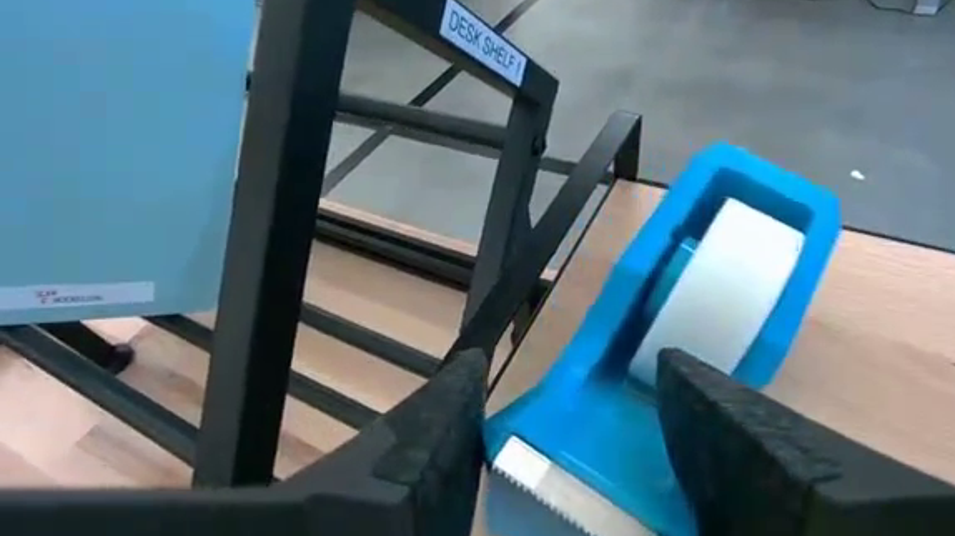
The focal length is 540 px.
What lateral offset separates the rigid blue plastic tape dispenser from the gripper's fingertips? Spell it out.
right three centimetres
